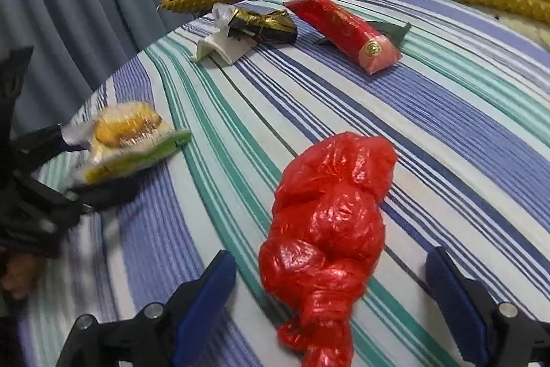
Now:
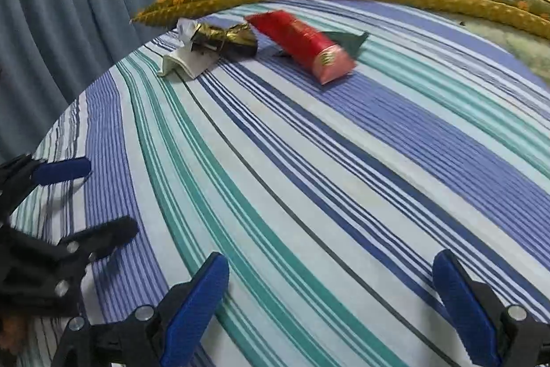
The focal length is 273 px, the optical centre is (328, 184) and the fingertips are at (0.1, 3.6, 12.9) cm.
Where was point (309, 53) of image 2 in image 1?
[354, 42]
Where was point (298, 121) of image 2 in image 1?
[346, 110]
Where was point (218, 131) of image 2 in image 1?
[260, 118]
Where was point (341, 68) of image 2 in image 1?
[388, 59]
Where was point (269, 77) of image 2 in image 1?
[311, 65]
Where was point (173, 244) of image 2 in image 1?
[214, 231]
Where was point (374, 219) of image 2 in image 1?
[426, 213]
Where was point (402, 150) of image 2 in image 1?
[451, 145]
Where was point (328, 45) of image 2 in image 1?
[374, 35]
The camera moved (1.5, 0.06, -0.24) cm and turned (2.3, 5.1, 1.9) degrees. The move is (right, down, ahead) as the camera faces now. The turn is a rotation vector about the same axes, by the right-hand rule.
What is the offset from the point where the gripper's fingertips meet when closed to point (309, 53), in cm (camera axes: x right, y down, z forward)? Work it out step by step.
In image 1: (354, 42)
Lens distortion: too large to triangulate
Depth: about 20.8 cm
Right of the camera: about -1.6 cm
Down from the camera: about -10.9 cm
Offset = (right, down, depth) - fingertips = (-1.6, -10.9, 20.8) - (0.1, 3.6, 12.9) = (-1.7, -14.5, 7.9) cm
Would closing now pinch that exact spot? no
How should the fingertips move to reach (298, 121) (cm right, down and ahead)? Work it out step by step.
In image 1: (346, 110)
Lens distortion: too large to triangulate
Depth: about 18.8 cm
Right of the camera: about -2.1 cm
Down from the camera: about -4.5 cm
Offset = (right, down, depth) - fingertips = (-2.1, -4.5, 18.8) - (0.1, 3.6, 12.9) = (-2.2, -8.1, 5.9) cm
Would closing now pinch that exact spot? no
